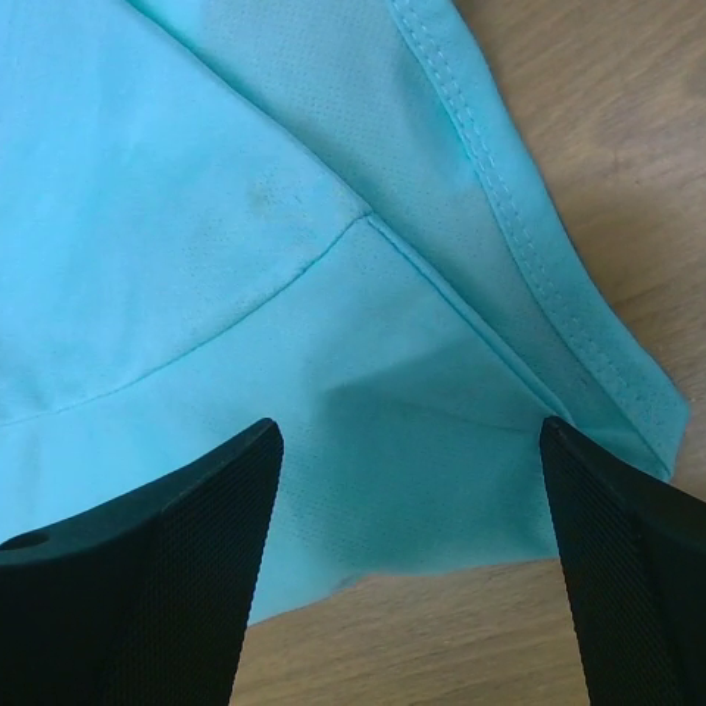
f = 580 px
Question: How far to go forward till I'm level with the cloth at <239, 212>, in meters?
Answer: 0.059 m.

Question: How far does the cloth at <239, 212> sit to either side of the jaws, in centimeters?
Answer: Left: 4.9 cm.

